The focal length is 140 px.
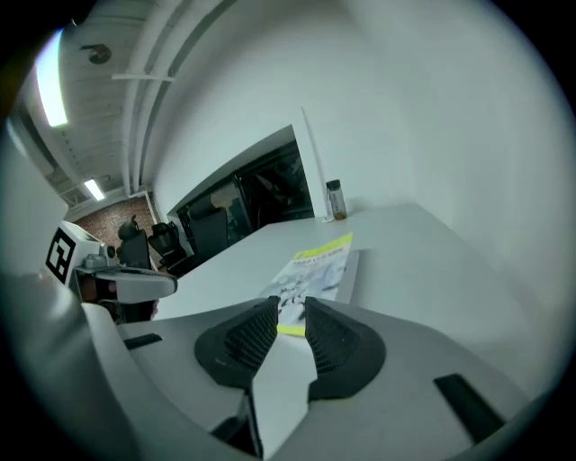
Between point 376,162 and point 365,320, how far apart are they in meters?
0.78

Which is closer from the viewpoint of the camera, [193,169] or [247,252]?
[247,252]

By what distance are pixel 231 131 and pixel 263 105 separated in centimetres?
34.8

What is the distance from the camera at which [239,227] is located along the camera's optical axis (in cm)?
181.5

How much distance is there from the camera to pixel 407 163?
51.6 centimetres

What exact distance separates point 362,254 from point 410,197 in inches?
21.71

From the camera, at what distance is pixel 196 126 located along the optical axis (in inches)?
42.45

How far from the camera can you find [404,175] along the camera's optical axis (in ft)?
1.78

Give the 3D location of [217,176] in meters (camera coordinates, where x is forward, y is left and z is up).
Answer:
(1.370, 0.827, 0.607)

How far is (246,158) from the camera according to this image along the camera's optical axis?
3.716 ft

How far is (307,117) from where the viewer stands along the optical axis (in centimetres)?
66.1

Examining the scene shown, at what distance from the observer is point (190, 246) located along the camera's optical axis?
280.2 centimetres

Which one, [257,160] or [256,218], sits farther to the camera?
[256,218]

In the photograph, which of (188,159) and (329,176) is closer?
(329,176)

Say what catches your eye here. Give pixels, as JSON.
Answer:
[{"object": "book", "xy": [315, 268]}]

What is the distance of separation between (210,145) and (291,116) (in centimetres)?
88.1

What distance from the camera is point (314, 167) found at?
29.45 inches

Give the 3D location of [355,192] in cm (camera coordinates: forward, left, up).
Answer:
(70.5, -36.6, 21.6)
